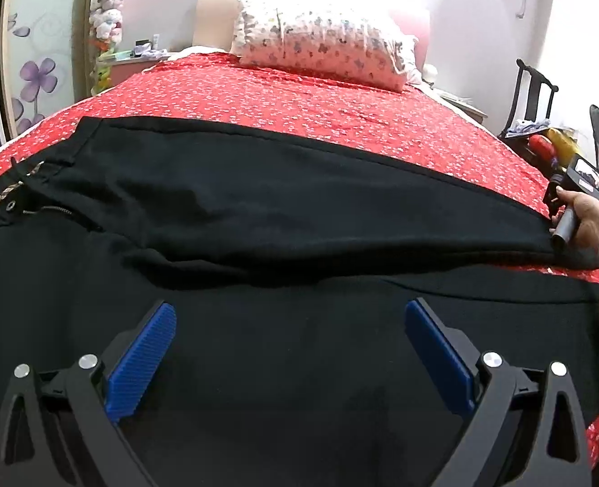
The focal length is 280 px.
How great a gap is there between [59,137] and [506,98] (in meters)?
2.677

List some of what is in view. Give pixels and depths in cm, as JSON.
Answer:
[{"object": "red flowered cover", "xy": [328, 111], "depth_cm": 58.4}, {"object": "patterned pillow", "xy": [319, 43], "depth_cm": 86.0}, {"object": "zipper", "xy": [62, 210], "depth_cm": 18.2}]

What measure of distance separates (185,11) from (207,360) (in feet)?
6.556

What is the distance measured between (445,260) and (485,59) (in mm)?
2272

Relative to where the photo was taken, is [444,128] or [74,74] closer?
[444,128]

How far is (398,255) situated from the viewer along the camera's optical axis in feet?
0.700

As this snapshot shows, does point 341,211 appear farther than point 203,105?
No

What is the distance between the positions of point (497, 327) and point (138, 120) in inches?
20.17

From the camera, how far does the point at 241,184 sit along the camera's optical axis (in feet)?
0.849

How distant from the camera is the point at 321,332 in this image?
154 mm

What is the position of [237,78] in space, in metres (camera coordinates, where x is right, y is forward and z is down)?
(-0.193, 0.751, -0.516)

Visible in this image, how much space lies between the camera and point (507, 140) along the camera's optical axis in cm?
131.6

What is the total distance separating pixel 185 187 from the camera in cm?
22.9

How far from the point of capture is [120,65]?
3.692 feet

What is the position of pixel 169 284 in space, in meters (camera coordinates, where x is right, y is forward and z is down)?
(-0.087, 0.172, 0.029)

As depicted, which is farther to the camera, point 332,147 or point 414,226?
point 332,147

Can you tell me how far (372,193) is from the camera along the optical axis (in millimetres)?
290

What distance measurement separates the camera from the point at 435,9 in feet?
4.098
